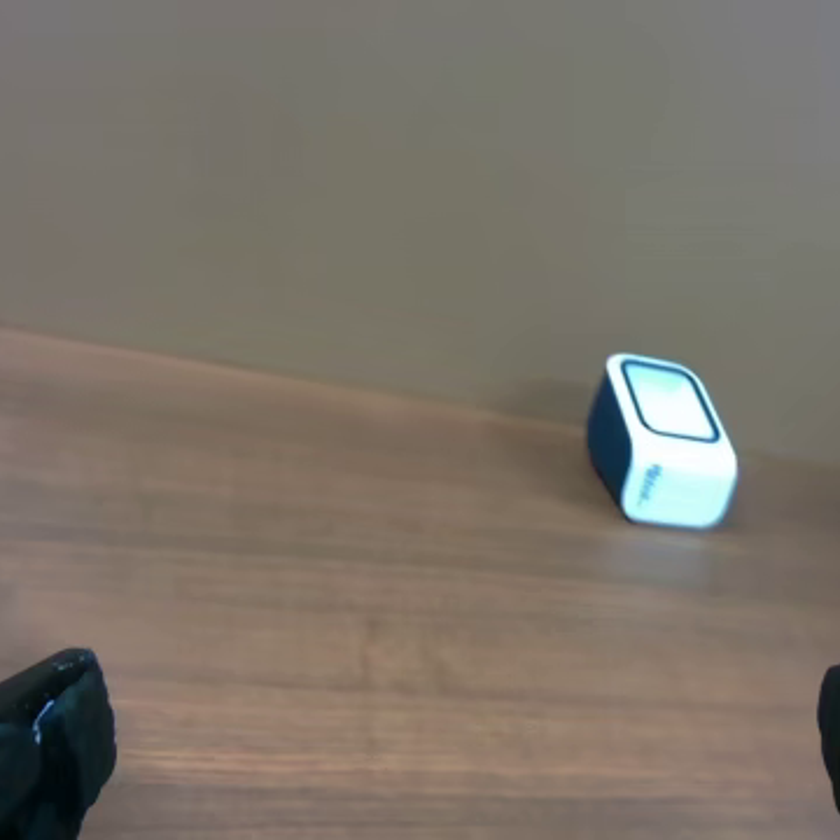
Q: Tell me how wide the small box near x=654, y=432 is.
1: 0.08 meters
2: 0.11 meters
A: 2
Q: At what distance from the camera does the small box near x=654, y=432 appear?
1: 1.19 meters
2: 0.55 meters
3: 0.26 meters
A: 2
